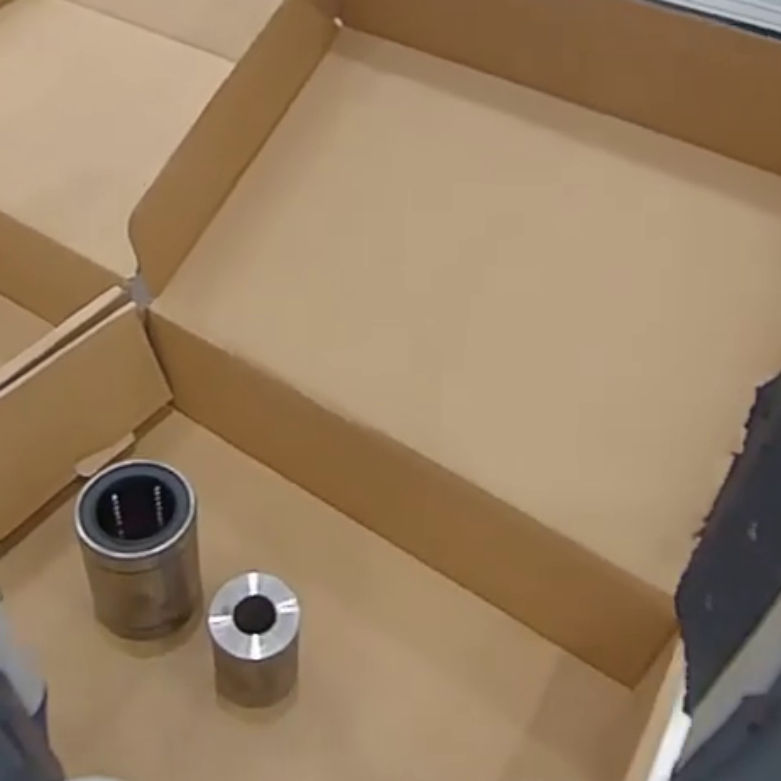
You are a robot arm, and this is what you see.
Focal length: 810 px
open gripper how much for the cylinder at (132, 545)? Tell me briefly.
A gripper closing on the cylinder at (132, 545) needs an opening of about 4.7 cm.
In the real world, how long is the cylinder at (132, 545)? Tell me briefly.
End to end, the cylinder at (132, 545) spans about 8.3 cm.
Estimate the camera's range to the cylinder at (132, 545). Tell me briefly.
The distance between the lens and the cylinder at (132, 545) is 33.7 cm.
